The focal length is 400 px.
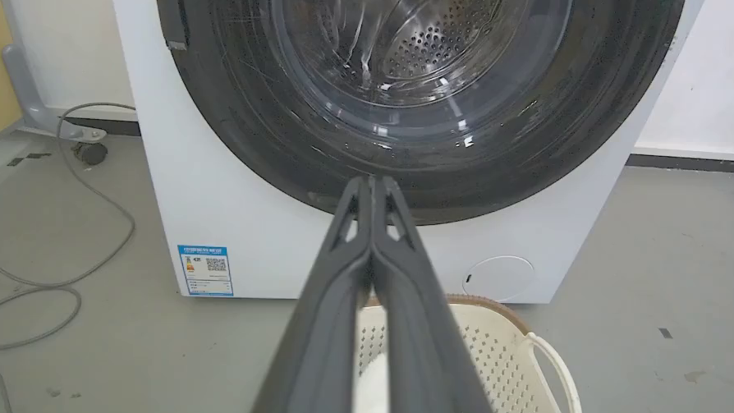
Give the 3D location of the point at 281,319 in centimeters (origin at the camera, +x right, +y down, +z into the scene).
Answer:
(-13.7, 18.0, 66.5)

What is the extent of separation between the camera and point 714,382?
63.2 centimetres

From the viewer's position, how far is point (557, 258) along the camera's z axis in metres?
0.620

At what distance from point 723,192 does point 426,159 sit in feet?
3.586

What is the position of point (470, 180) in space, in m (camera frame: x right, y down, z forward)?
(0.125, -0.031, 0.487)

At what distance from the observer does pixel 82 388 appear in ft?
1.838

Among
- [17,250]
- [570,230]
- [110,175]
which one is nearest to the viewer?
[570,230]

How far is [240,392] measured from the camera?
57.4 centimetres

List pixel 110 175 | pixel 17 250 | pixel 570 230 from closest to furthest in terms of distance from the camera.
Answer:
pixel 570 230, pixel 17 250, pixel 110 175

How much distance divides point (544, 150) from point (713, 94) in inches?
36.60

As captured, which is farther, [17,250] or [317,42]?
[17,250]

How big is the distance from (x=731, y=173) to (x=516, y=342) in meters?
1.148

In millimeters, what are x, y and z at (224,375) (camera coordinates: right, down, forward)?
(-199, 236, 590)

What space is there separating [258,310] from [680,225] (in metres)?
0.975

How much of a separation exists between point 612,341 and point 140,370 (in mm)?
738

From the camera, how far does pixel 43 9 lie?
33.52 inches

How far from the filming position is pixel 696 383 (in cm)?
63.0

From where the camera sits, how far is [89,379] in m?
0.570

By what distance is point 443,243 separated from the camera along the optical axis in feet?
1.937

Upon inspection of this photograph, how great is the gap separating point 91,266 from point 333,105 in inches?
21.64

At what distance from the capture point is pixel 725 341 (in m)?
0.692
